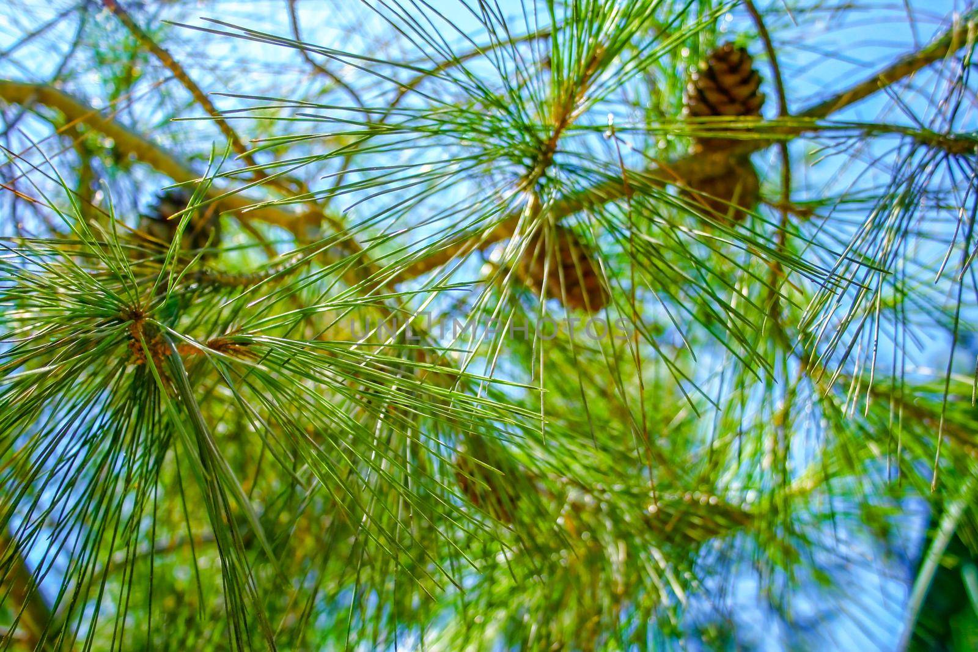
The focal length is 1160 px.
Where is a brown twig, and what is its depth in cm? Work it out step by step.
Position in the image: (700, 161)
Endpoints: (403, 278), (966, 39)
Size in pixels = √((966 - 403)² + (278 - 39)²) = 612 px
Physical size ≈ 37.1 cm
Depth = focal length · physical size / size in pixels = 1160 · 37.1 / 612 = 70.3 cm
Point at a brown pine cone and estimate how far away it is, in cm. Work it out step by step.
Position in the image: (724, 90)
Endpoints: (699, 148), (741, 47)
Size in pixels = √((741 - 699)² + (148 - 47)²) = 109 px
Physical size ≈ 7.2 cm
Depth = focal length · physical size / size in pixels = 1160 · 7.2 / 109 = 76.6 cm
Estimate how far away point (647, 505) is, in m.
0.720
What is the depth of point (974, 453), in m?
0.740
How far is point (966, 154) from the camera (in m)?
0.571
